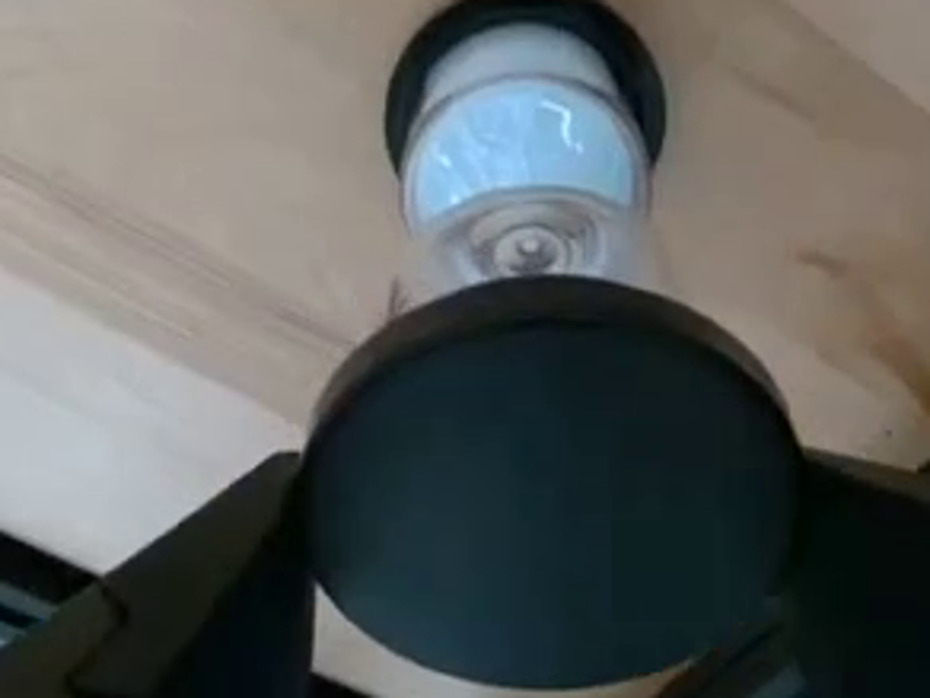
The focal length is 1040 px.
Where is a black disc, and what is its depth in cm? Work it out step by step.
Position in the image: (555, 466)
Edge pixels: (297, 482), (797, 482)
Span in pixels = 797 - 297 = 500 px
Actual span ≈ 4.4 cm
Depth = focal length × actual span / span in pixels = 1040 × 4.4 / 500 = 9.2 cm
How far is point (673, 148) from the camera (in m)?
0.179
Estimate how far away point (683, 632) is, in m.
0.097
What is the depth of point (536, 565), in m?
0.094
